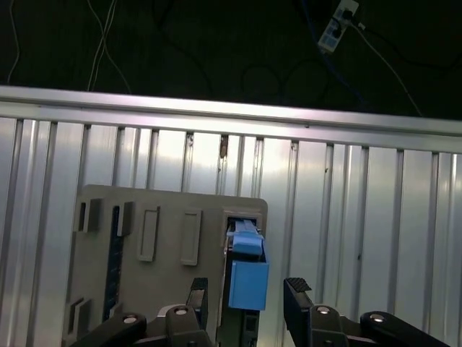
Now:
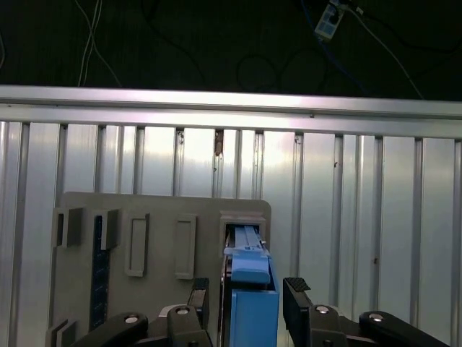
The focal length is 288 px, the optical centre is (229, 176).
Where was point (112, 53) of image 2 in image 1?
[123, 57]
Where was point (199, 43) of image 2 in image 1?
[207, 50]
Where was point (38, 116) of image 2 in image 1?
[65, 117]
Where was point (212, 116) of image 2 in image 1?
[218, 123]
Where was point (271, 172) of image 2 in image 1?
[269, 174]
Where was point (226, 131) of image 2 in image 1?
[230, 136]
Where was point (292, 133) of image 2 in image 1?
[289, 141]
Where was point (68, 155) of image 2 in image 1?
[89, 151]
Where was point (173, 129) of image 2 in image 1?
[184, 132]
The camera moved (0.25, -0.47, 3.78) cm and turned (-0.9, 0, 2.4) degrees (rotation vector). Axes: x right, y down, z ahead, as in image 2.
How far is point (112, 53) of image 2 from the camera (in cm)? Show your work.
Same point in image 1: (123, 57)
Lens distortion: small
Corrected for the turn = (123, 57) rotated by (0.9, 0, -2.4) degrees = (117, 56)
Shift in x = 117 - 112 = 5 px, too small to triangulate
Estimated depth: about 115.1 cm
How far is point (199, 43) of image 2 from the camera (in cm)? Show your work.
Same point in image 1: (207, 50)
Lens distortion: small
Corrected for the turn = (207, 50) rotated by (0.9, 0, -2.4) degrees = (201, 46)
Shift in y = 46 - 43 = 3 px, too small to triangulate
Estimated depth: about 113.7 cm
